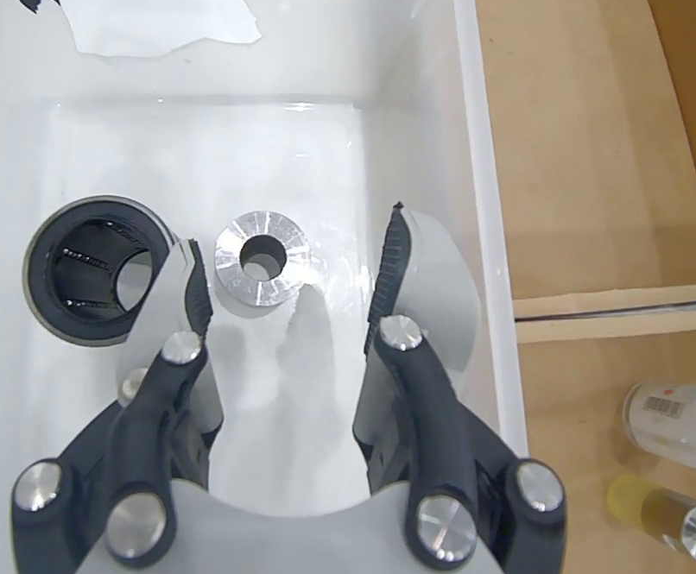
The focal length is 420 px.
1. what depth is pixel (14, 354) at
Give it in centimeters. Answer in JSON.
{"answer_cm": 18.2}
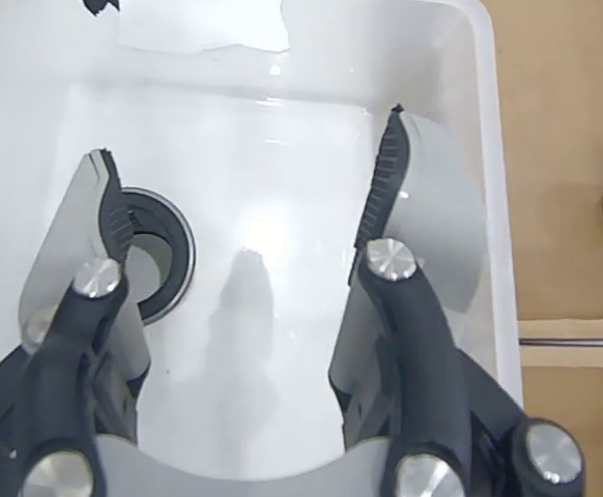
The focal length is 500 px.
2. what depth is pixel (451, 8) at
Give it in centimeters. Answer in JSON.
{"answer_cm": 18.8}
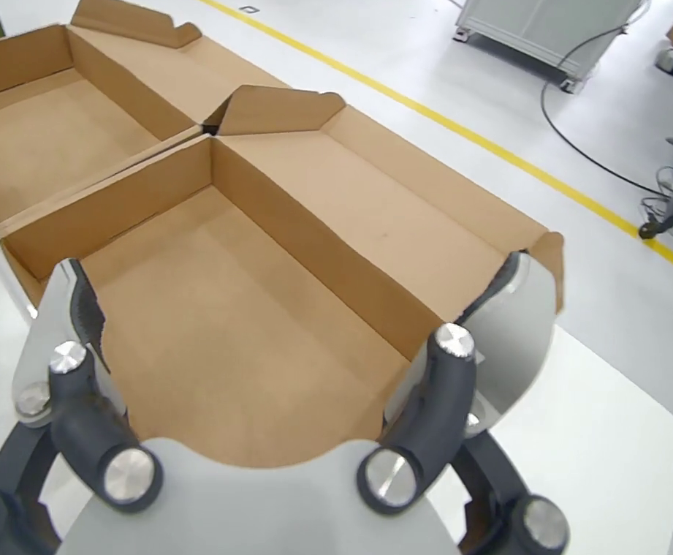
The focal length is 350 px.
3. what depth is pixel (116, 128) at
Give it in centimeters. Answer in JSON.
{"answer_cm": 39.5}
